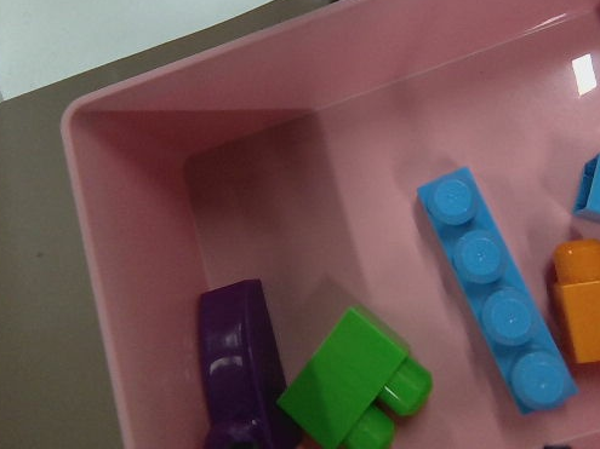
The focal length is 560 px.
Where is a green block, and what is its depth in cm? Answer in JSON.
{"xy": [363, 364], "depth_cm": 29.1}
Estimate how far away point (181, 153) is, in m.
0.357
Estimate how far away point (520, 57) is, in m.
0.340
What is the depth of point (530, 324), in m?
0.276
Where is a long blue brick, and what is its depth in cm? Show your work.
Location: (529, 361)
Edges: (438, 178), (552, 407)
Size in the image = √((552 - 438)² + (407 - 178)²) = 256 px
True size ≈ 12.3 cm
Depth = focal length × true size / size in the image = 560 × 12.3 / 256 = 26.9 cm
